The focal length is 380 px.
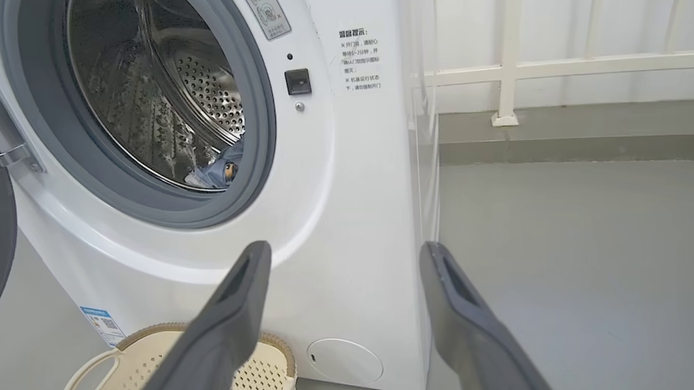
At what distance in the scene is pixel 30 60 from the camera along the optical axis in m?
0.371

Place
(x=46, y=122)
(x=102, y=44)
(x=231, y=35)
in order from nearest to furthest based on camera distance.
1. (x=231, y=35)
2. (x=46, y=122)
3. (x=102, y=44)

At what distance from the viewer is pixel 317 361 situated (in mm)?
492

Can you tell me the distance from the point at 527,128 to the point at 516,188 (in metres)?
0.218

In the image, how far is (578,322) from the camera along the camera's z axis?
0.574m

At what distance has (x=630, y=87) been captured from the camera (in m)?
1.034

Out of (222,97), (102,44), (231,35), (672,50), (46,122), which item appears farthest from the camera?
(672,50)

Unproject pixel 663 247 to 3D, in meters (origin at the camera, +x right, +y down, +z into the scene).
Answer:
(0.567, 0.094, 0.681)

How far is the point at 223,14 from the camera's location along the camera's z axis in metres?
0.294

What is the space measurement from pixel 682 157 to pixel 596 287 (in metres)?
0.565

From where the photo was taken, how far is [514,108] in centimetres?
111.4

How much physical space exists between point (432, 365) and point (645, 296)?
36.1 centimetres

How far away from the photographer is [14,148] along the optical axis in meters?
0.412

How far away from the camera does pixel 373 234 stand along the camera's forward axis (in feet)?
1.187

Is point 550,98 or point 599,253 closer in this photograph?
point 599,253

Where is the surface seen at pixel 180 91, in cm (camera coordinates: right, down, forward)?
(-30.9, -19.2, 68.0)

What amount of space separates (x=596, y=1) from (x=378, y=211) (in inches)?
35.43

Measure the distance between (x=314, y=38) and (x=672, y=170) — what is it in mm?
1003

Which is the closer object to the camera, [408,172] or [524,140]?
[408,172]

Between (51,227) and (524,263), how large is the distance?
0.755 meters

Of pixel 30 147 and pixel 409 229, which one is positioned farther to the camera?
pixel 30 147

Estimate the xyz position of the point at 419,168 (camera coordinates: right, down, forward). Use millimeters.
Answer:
(68, -24, 355)

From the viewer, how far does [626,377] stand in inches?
19.31
